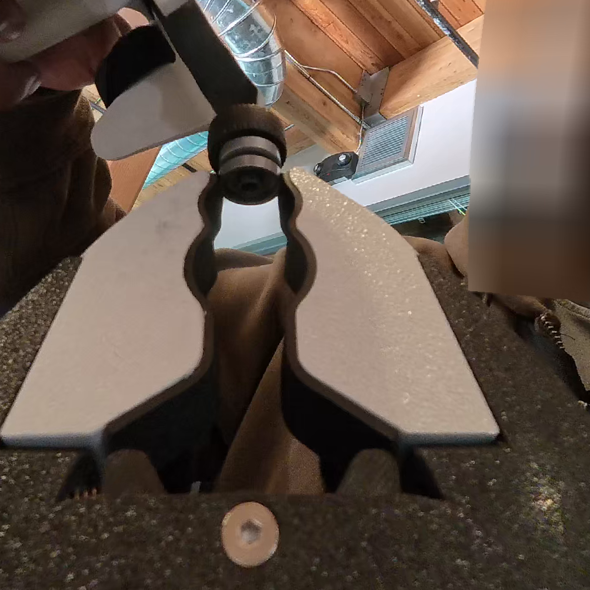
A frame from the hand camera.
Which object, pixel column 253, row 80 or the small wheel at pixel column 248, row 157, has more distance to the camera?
pixel column 253, row 80

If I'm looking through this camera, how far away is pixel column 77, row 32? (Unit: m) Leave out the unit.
0.157

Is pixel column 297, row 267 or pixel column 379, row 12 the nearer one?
pixel column 297, row 267

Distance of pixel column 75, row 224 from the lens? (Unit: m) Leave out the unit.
0.270

